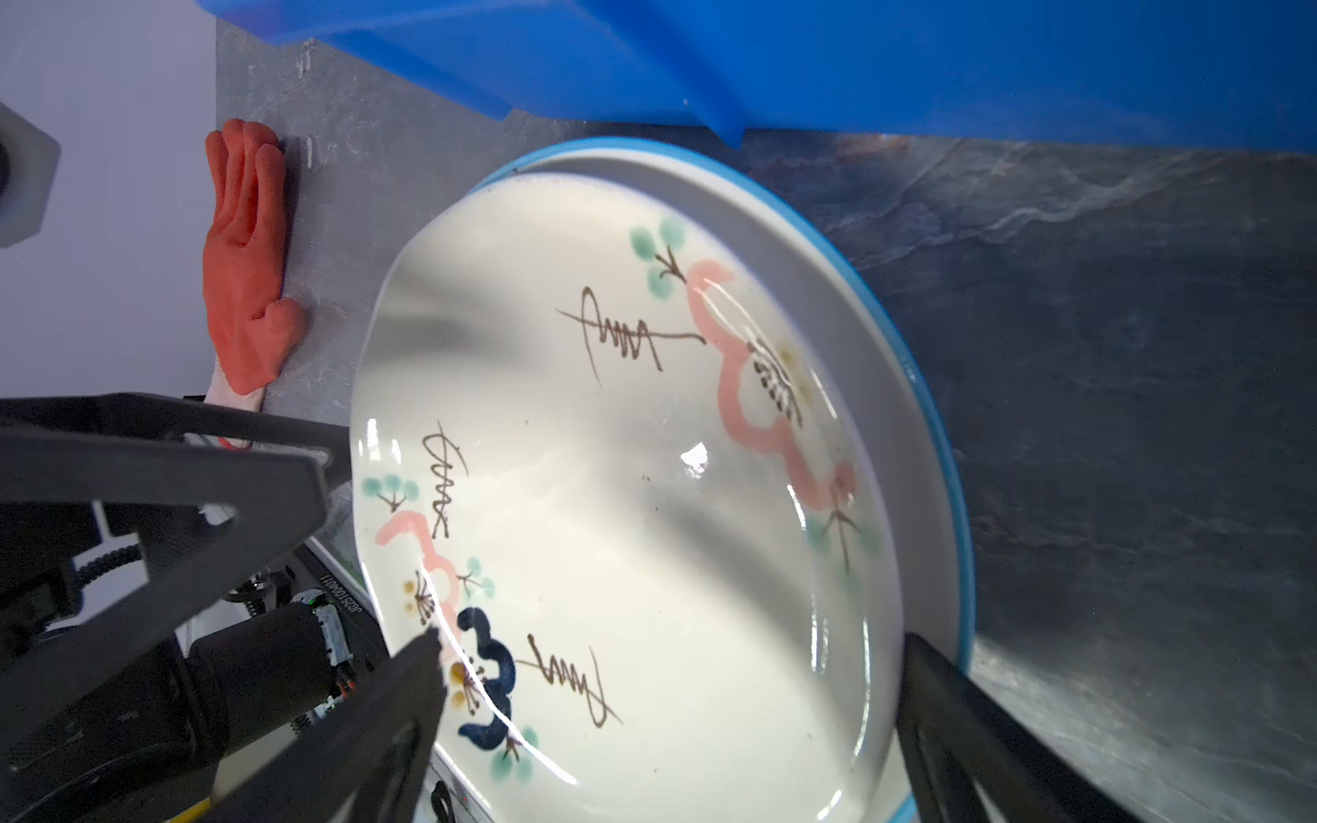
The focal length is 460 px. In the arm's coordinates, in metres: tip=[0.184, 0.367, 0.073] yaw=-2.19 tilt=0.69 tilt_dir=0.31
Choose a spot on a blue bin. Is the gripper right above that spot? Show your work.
Blue bin: pixel (1145, 73)
Going straight down, the gripper lands at: (727, 594)
Gap right in the image ~ 0.071 m
Gap up in the image ~ 0.097 m
Image right, in the arm's axes = (cos(yaw), sin(yaw)) = (cos(-2.19), sin(-2.19)) = (-0.580, -0.814)
Image up, in the arm's axes = (-sin(yaw), cos(yaw)) = (0.814, -0.580)
Move = gap right * image right + gap up * image up = 0.071 * (-0.580, -0.814) + 0.097 * (0.814, -0.580) = (0.038, -0.114) m
Target = tip + move = (0.184, 0.367) + (0.038, -0.114) = (0.222, 0.253) m
Length of the move = sqrt(0.038**2 + (-0.114)**2) = 0.120 m
Lined up (within 0.02 m)? 0.120 >= 0.02, so no
